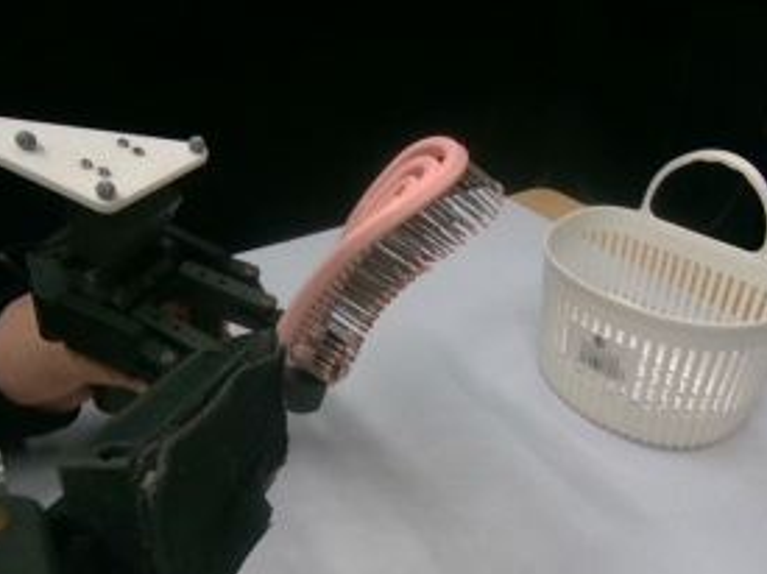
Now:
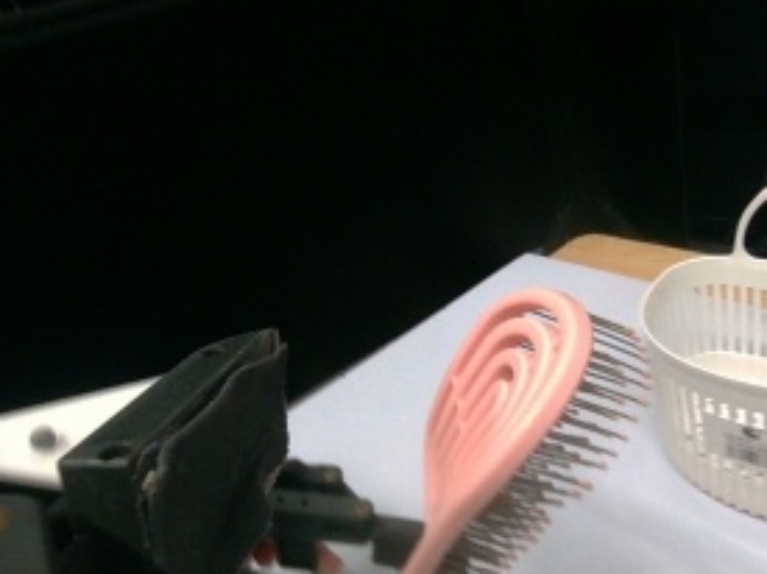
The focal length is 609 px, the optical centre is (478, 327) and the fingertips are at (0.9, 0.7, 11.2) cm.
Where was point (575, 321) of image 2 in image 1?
[452, 152]
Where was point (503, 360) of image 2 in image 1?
[403, 182]
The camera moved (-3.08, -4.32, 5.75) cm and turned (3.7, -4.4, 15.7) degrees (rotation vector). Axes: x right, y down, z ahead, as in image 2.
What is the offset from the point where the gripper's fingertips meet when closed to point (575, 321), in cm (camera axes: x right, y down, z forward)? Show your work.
Same point in image 1: (452, 152)
Lens distortion: small
With the camera's turn undone = (452, 152) rotated by (-3.7, 4.4, -15.7) degrees = (458, 201)
Parallax in y = 201 - 321 = -120 px
Pixels from centre = 201 - 327 = -126 px
Depth = (focal length · move down - pixels from centre · move ahead) / parallax = (609 · (-4.32) - (-126) · 5.75) / (-120) = (-2630.88 - (-724.5)) / (-120) = -1906.38 / (-120) = 15.9 cm
Right of the camera = (x - centre x) · depth / focal length = (575 - 478) · 15.9 / 609 = 2.5 cm
Down from the camera = (y - centre y) · depth / focal length = (321 - 327) · 15.9 / 609 = -0.2 cm
From the fingertips = (right, down, depth) - fingertips = (2.5, -0.2, 15.9) - (0.9, 0.7, 11.2) = (1.6, -0.9, 4.7) cm
If I closed now, would that point be between the fingertips? no
